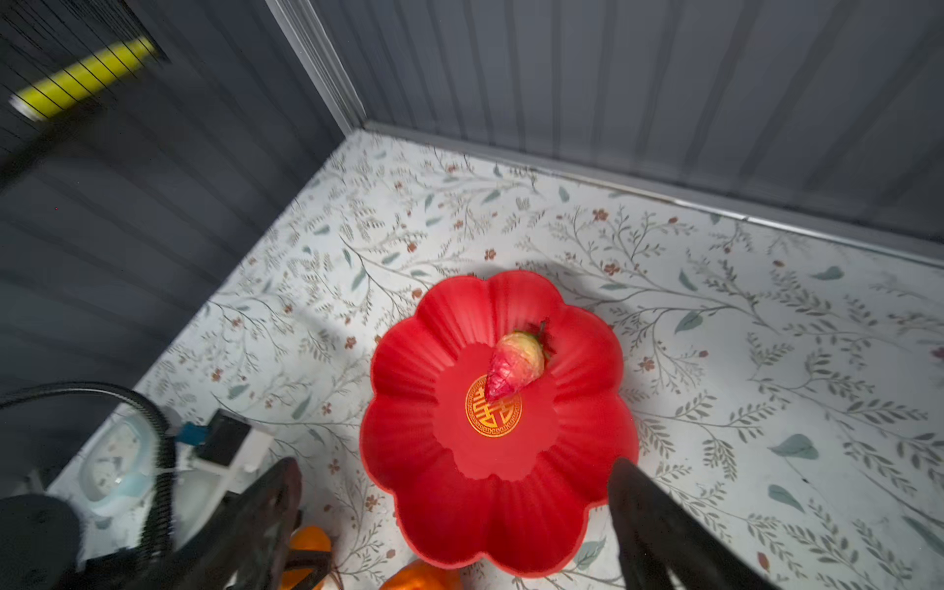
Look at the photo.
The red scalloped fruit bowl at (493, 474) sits 31.7 cm from the camera.
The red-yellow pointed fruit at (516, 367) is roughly 4.8 cm across.
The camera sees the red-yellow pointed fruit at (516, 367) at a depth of 31.1 cm.
